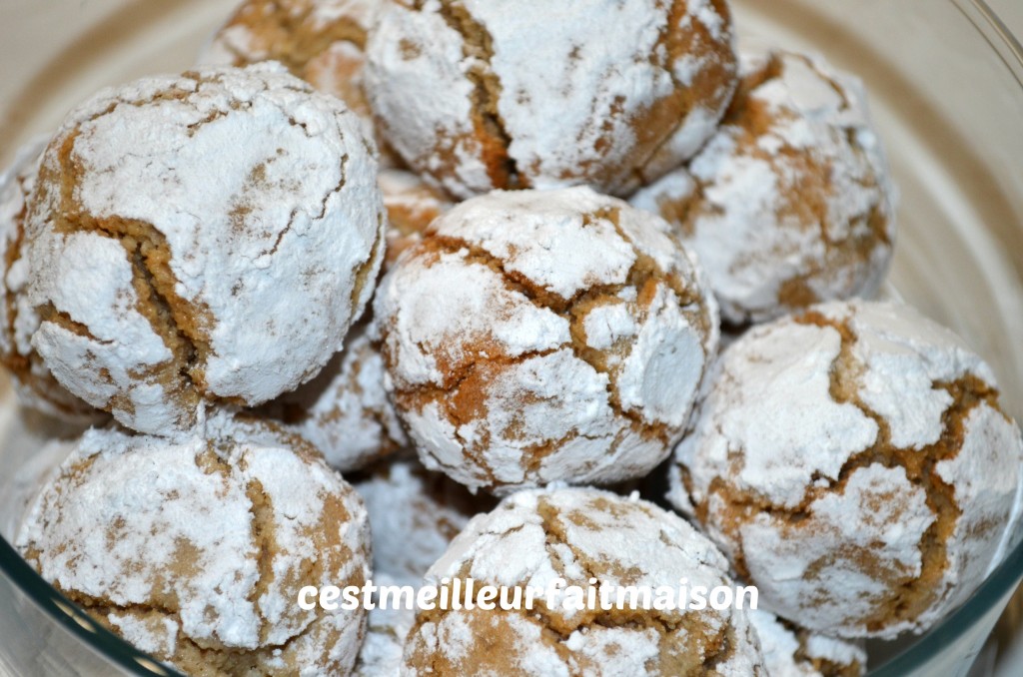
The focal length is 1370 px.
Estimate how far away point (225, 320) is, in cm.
15.2
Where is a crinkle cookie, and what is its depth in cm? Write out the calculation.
Location: (201, 243)
Edges: (59, 380), (339, 104)
Span in the image = √((339 − 59)² + (380 − 104)²) = 393 px
True span ≈ 4.4 cm
Depth = focal length × true span / span in the image = 1370 × 4.4 / 393 = 15.3 cm
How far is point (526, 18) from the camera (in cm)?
16.6
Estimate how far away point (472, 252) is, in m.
0.16
